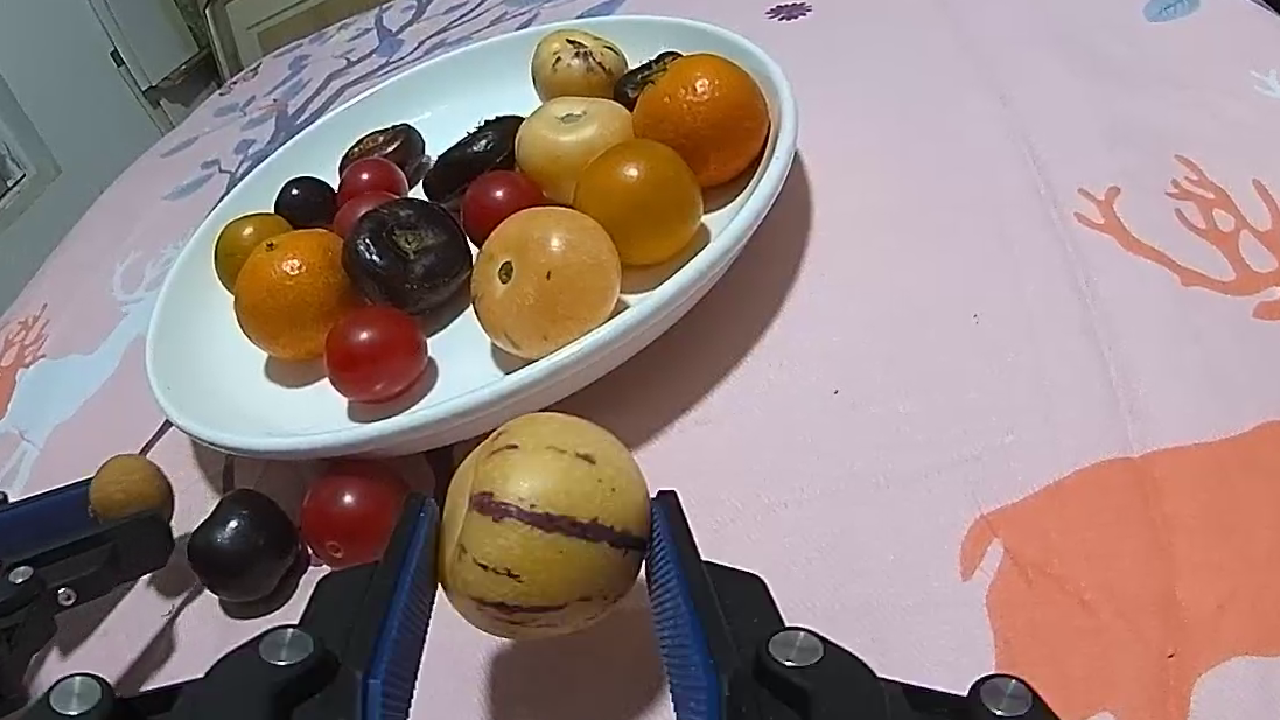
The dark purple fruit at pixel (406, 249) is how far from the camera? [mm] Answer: Around 225 millimeters
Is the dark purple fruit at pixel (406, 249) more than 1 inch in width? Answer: Yes
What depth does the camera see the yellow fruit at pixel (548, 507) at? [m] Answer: Around 0.103 meters
